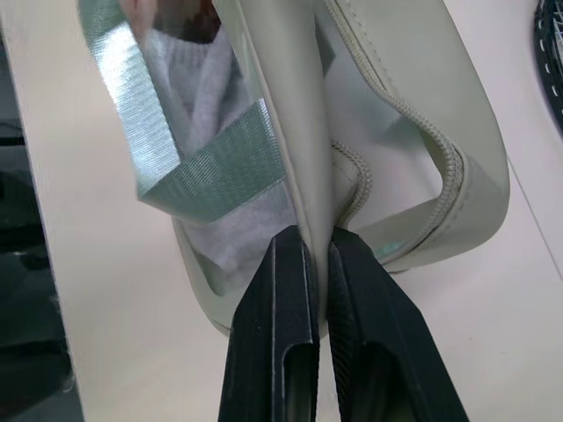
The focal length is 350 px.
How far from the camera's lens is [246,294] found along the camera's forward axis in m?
0.068

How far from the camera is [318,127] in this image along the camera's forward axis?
0.081m

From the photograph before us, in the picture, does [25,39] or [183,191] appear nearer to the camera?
[183,191]

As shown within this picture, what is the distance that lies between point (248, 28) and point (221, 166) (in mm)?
43

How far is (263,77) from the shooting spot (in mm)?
80

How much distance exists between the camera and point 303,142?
0.078 metres

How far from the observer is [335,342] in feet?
0.227

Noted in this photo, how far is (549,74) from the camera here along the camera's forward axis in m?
0.338

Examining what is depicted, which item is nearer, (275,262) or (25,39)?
(275,262)

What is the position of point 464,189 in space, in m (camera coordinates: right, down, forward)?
(0.048, -0.005, 0.088)

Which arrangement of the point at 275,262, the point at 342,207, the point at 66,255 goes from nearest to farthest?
the point at 275,262 → the point at 342,207 → the point at 66,255

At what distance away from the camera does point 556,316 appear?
28.3 cm

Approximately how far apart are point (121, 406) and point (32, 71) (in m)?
0.212

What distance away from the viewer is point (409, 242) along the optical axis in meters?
0.099

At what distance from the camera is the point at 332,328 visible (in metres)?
0.072

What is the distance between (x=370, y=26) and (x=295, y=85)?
0.163 ft

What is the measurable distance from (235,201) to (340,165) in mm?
41

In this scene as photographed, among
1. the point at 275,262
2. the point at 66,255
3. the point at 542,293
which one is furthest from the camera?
the point at 542,293

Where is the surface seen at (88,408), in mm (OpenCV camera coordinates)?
(-101, 106, 184)

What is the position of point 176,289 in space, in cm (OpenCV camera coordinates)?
(-5.9, 4.6, 20.3)

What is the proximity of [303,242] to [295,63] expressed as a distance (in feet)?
0.137

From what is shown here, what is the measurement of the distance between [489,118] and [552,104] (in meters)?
0.303
